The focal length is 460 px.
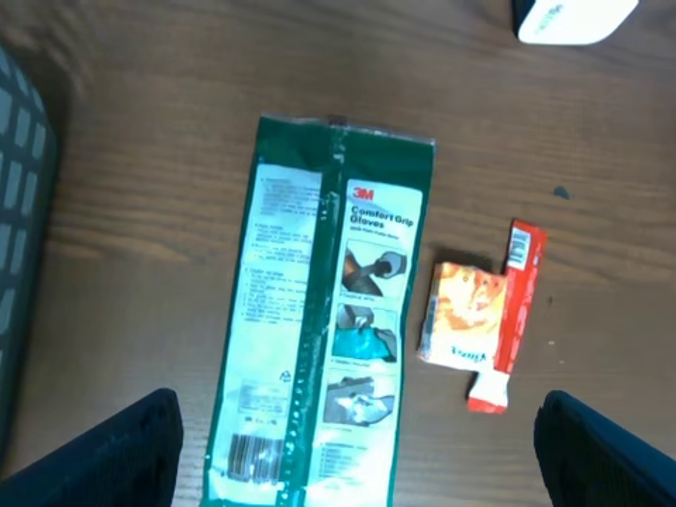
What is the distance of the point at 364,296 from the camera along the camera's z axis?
33.5 centimetres

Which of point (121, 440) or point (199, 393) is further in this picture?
point (199, 393)

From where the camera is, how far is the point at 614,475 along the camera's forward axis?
0.217 feet

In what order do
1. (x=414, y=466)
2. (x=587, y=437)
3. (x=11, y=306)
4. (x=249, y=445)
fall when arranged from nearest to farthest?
(x=587, y=437), (x=11, y=306), (x=249, y=445), (x=414, y=466)

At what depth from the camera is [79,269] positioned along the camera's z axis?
1.090 feet

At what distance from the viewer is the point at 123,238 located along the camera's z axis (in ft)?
1.11

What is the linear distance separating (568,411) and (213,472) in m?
0.30

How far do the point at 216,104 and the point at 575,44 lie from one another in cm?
31.8

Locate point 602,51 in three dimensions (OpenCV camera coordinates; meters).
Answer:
(0.240, -0.184, 0.403)

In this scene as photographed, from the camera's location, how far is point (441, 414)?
35.1 centimetres

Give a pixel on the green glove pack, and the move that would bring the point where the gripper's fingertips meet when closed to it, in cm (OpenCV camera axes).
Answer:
(333,304), offset (-0.6, 0.4, 24.0)

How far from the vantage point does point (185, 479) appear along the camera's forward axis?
0.33 m

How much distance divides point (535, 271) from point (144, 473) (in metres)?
0.35

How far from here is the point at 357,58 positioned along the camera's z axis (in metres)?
0.37

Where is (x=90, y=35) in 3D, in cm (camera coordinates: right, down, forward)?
(-18.7, -16.5, 35.1)

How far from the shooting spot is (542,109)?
390 millimetres

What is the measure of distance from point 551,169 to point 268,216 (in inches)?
9.54

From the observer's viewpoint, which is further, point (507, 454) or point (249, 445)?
point (507, 454)
